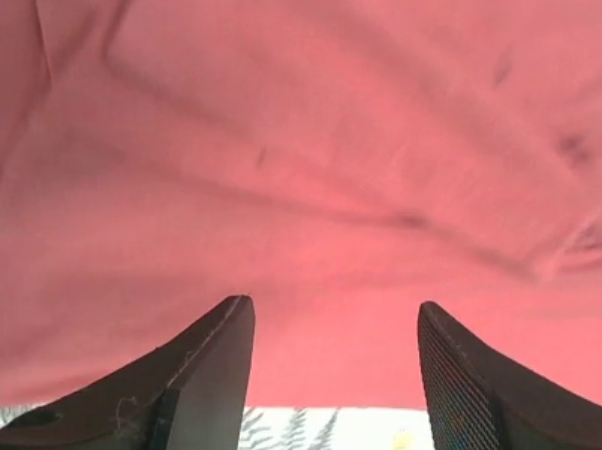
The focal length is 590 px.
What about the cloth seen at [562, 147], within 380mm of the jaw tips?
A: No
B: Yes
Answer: B
